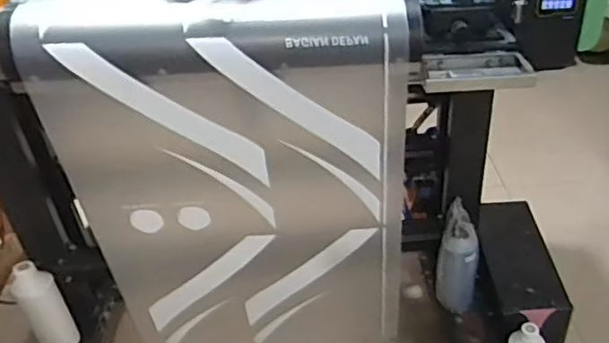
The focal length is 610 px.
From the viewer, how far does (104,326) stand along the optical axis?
163.7cm

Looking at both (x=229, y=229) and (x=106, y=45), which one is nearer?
(x=106, y=45)

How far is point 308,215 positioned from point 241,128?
22.7cm

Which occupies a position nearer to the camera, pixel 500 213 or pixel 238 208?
pixel 238 208

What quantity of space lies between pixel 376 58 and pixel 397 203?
0.317 m

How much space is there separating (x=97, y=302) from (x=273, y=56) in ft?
3.009

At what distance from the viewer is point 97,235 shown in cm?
125.9

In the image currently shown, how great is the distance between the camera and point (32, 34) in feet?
3.424

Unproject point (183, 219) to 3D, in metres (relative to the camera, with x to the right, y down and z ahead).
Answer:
(-0.227, 0.100, 1.244)

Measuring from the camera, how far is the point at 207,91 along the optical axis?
42.39 inches

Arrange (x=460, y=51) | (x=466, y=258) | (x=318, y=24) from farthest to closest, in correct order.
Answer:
(x=466, y=258)
(x=460, y=51)
(x=318, y=24)

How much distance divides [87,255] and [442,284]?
2.859 ft

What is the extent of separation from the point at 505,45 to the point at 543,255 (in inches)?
25.48

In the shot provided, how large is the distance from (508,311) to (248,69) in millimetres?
856

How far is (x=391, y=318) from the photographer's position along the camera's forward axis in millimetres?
1460

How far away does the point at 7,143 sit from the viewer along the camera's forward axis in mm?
1369

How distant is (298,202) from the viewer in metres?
1.214

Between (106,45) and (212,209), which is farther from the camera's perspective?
(212,209)

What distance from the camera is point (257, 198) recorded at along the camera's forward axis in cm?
120.6

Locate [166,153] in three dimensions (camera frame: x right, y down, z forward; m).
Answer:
(-0.235, -0.025, 1.155)

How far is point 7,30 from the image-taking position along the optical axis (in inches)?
41.05

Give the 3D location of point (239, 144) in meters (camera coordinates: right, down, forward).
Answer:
(-0.106, -0.042, 1.136)

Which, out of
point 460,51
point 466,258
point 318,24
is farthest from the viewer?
point 466,258
